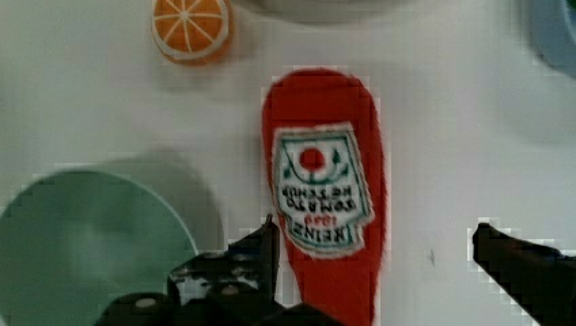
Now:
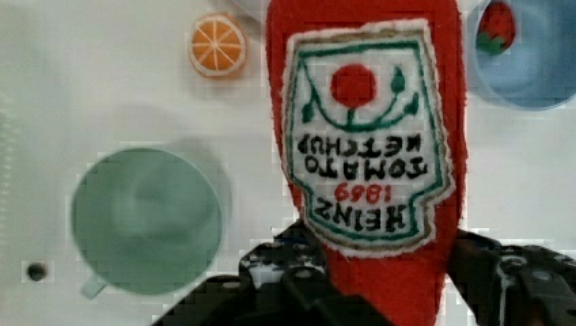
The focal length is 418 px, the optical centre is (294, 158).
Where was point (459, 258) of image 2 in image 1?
on the gripper
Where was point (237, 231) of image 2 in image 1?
hidden
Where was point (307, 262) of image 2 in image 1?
on the gripper
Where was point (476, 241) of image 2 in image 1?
on the gripper
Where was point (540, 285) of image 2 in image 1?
on the gripper
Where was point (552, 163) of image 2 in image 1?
out of view
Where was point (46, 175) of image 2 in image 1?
out of view
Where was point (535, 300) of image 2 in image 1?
on the gripper
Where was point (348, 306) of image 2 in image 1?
on the gripper
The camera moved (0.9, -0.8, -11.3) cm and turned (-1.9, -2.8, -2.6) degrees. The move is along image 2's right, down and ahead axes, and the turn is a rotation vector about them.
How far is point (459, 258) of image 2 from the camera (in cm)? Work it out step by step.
Same point in image 1: it moves with the camera, so can't triangulate
Depth by eye ~ 14.7 cm
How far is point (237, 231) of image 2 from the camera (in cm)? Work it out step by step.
Same point in image 1: hidden, so can't triangulate
Depth by eye ~ 38.3 cm
